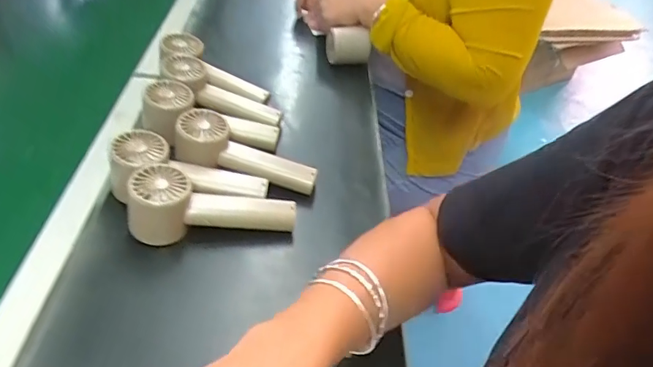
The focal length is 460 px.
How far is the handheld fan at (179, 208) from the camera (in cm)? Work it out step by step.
Edges: (126, 204), (295, 204)
Actual size ≈ 17.0 cm
Size in the image = 295 - 126 = 169 px
Depth = focal length · actual size / size in the image = 460 · 17.0 / 169 = 46.3 cm
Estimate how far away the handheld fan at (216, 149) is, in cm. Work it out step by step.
Edges: (175, 131), (316, 169)
Actual size ≈ 16.5 cm
Size in the image = √((316 - 175)² + (169 - 131)²) = 146 px
Depth = focal length · actual size / size in the image = 460 · 16.5 / 146 = 52.0 cm
